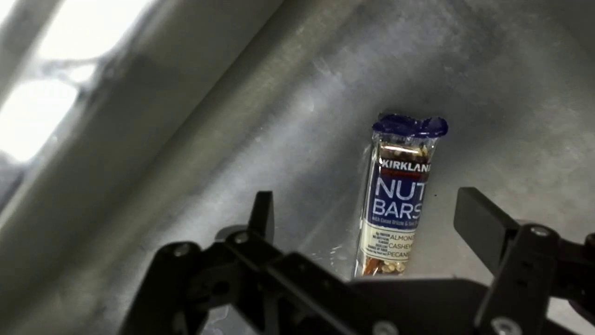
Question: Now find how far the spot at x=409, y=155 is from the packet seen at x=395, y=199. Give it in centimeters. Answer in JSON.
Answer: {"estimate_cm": 2.9}

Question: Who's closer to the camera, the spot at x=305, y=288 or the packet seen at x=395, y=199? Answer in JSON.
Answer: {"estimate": "spot at x=305, y=288"}

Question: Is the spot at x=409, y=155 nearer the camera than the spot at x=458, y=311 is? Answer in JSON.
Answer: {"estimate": false}

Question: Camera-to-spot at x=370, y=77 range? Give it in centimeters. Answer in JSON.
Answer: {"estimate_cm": 20.3}

